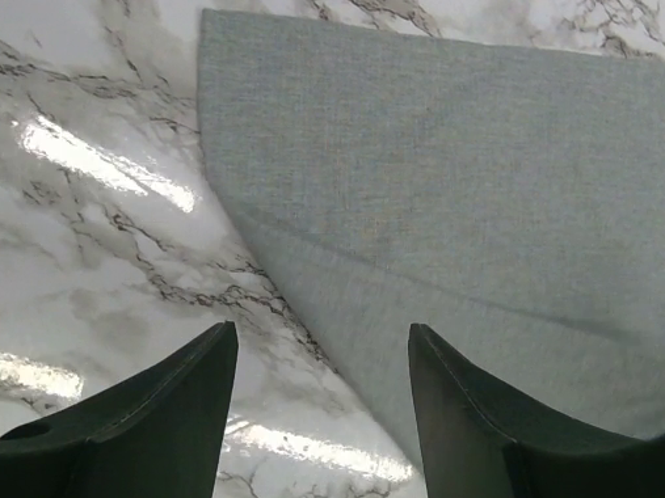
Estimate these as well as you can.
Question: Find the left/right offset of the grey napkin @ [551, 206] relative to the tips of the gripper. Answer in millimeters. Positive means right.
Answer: +155

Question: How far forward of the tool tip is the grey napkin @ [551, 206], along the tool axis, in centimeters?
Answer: 18.8

